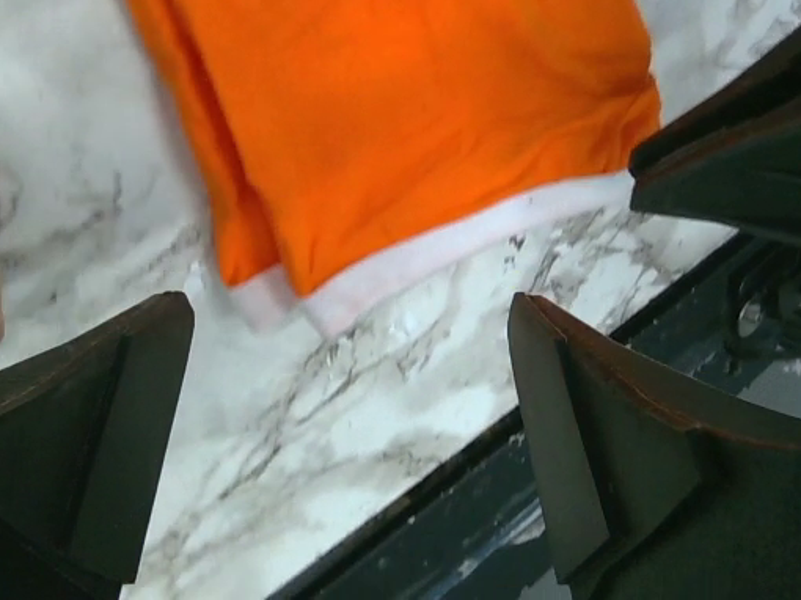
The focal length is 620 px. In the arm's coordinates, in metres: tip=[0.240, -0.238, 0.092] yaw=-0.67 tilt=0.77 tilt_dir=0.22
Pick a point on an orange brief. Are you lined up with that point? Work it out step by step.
Orange brief: pixel (396, 38)
Going straight down, the gripper lands at: (247, 235)
Offset right in the image: about 0.058 m
Offset up in the image: about 0.062 m
Image right, in the arm's axes = (cos(yaw), sin(yaw)) = (cos(-0.67), sin(-0.67)) = (0.784, -0.621)
Image up, in the arm's axes = (-sin(yaw), cos(yaw)) = (0.621, 0.784)
Move = offset right * image right + offset up * image up = 0.058 * (0.784, -0.621) + 0.062 * (0.621, 0.784) = (0.084, 0.013) m
Goal = tip + move = (0.240, -0.238) + (0.084, 0.013) = (0.324, -0.225) m
Distance to move = sqrt(0.084^2 + 0.013^2) = 0.085 m
Lined up (within 0.02 m)? 0.085 >= 0.02, so no
